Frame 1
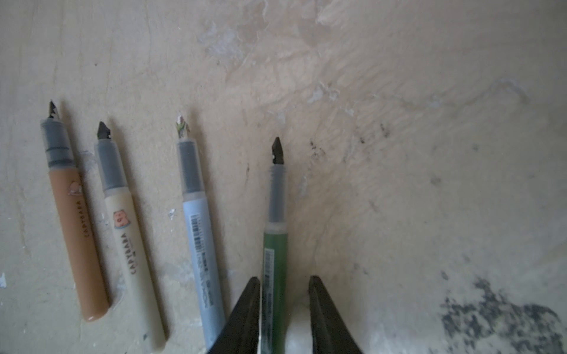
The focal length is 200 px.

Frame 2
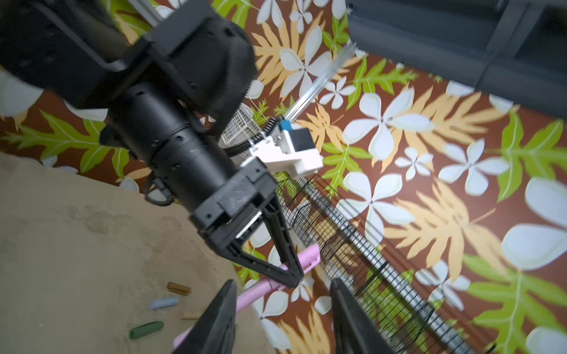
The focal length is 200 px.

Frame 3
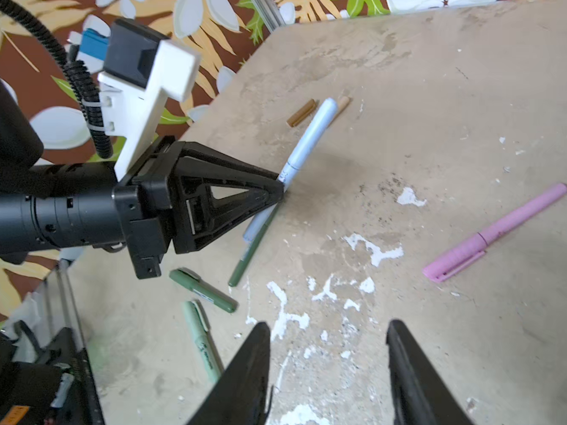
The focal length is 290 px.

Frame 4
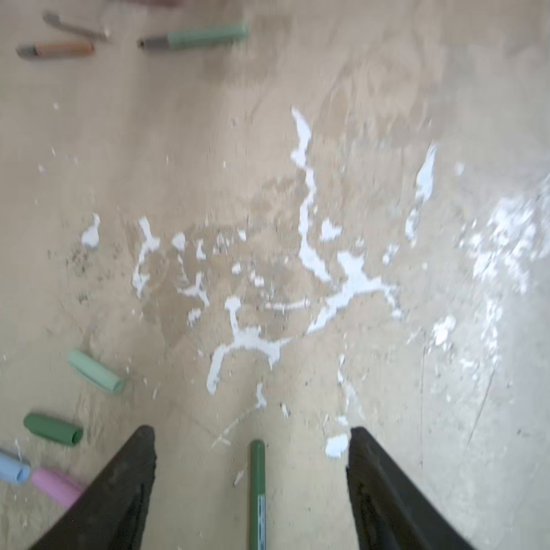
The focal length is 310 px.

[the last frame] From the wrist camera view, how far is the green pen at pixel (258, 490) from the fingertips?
14.4 cm
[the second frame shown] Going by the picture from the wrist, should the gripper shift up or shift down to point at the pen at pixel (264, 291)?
Down
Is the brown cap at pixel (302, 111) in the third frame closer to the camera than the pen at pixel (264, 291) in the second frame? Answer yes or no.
No
